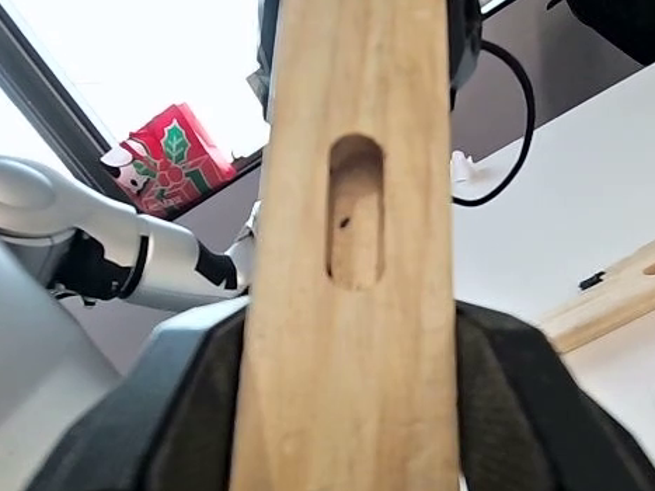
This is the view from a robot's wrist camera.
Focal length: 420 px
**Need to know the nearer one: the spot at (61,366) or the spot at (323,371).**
the spot at (323,371)

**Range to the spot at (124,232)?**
0.325 metres

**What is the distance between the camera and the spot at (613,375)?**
0.280 metres

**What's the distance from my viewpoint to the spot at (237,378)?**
0.076 metres

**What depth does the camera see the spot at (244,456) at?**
0.069 metres

